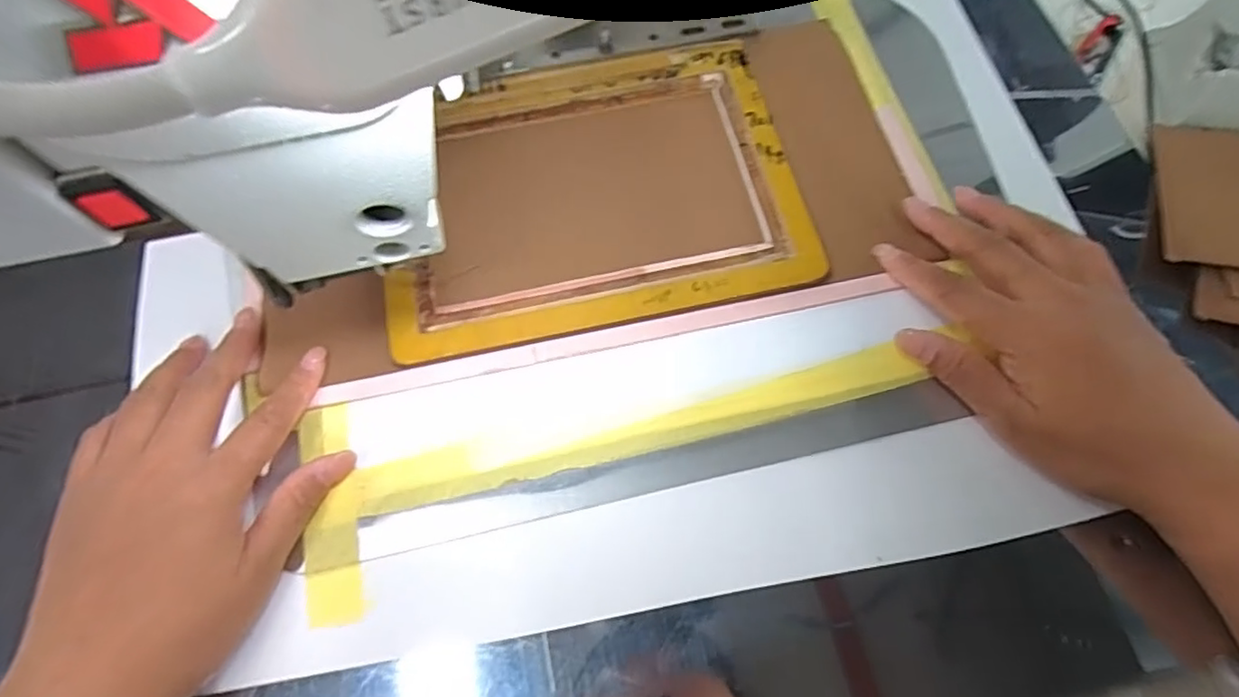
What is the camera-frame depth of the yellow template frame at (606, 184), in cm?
33.9
